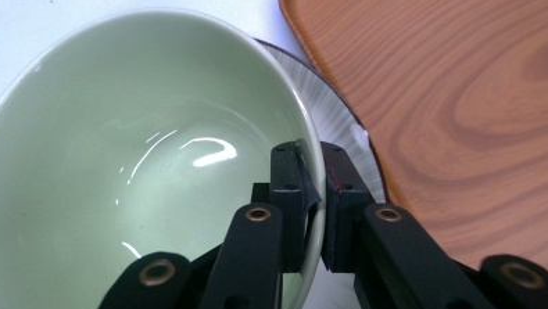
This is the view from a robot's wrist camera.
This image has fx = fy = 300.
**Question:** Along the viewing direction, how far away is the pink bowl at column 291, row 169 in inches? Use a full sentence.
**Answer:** I can't find the pink bowl in this picture.

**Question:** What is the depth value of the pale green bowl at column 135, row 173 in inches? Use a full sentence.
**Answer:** From the lens, the pale green bowl at column 135, row 173 is about 6.5 inches away.

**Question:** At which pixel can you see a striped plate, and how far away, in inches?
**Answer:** column 343, row 118, 5.1 inches

